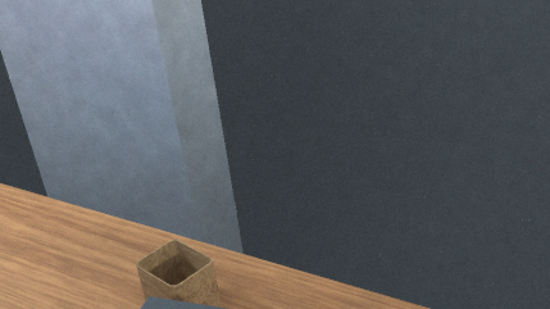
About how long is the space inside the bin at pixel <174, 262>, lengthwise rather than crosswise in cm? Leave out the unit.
8.1

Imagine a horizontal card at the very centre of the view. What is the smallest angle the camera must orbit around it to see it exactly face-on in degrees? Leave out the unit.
61

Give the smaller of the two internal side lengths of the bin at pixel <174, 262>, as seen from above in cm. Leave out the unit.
6.8

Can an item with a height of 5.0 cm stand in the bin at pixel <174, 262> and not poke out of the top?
Yep.

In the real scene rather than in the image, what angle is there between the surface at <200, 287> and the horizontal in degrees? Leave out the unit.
90

